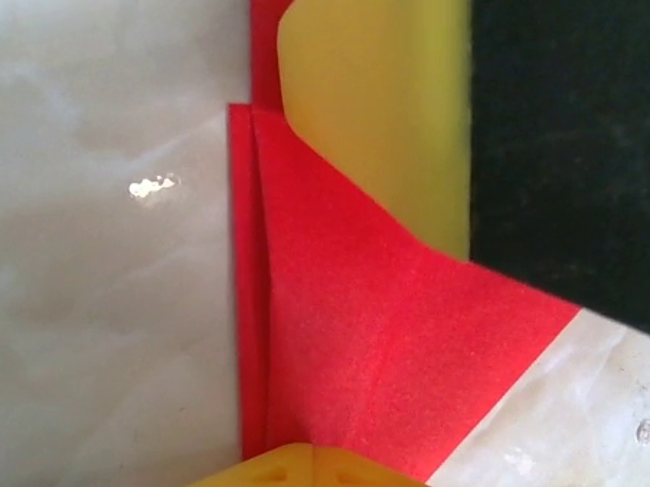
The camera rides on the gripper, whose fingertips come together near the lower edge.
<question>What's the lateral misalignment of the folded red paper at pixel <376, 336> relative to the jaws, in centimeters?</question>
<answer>Close to 1.0 cm to the right.</answer>
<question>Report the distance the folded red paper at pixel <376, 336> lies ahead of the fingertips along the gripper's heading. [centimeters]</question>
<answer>1.2 cm.</answer>
